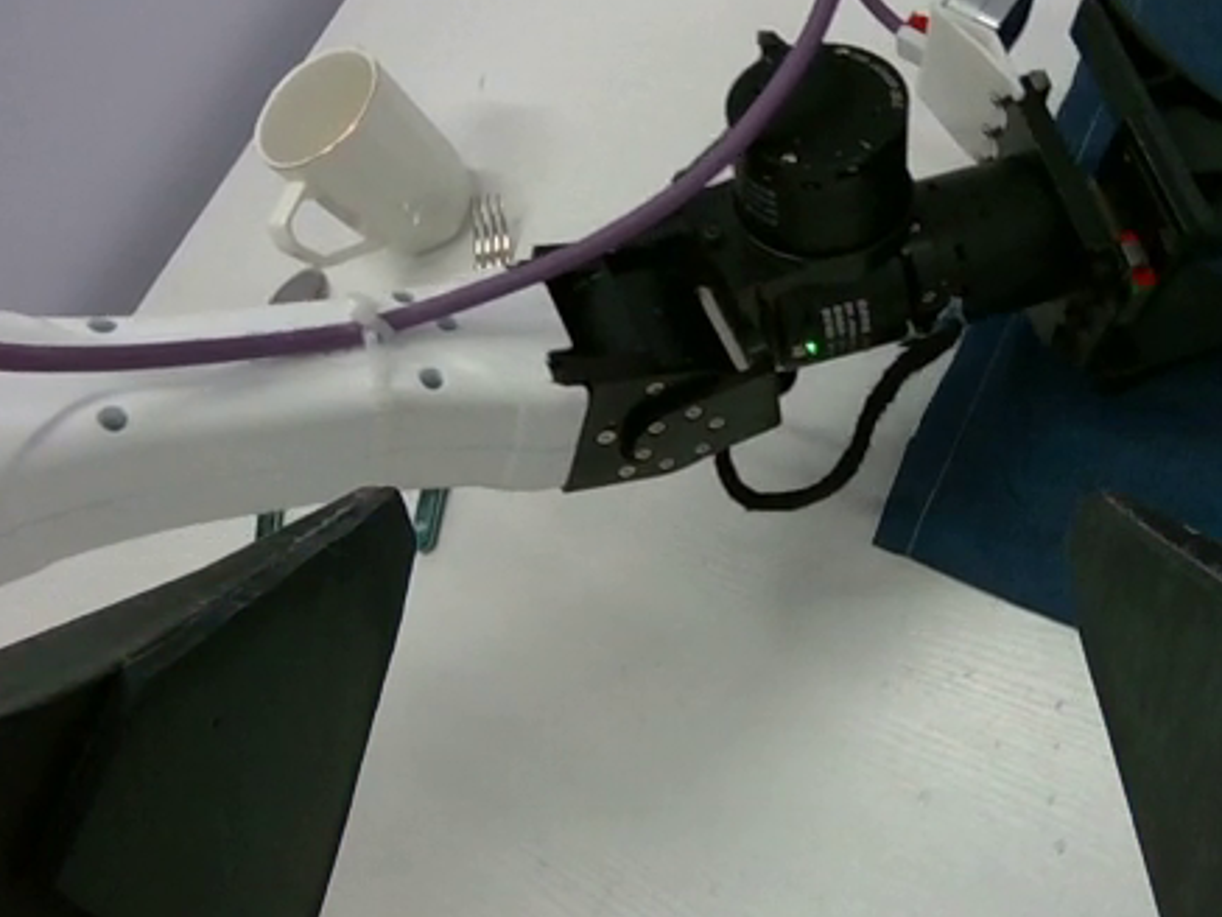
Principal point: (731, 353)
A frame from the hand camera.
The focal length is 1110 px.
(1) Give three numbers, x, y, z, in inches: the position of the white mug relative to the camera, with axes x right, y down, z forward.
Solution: [-8.0, -4.4, 23.2]
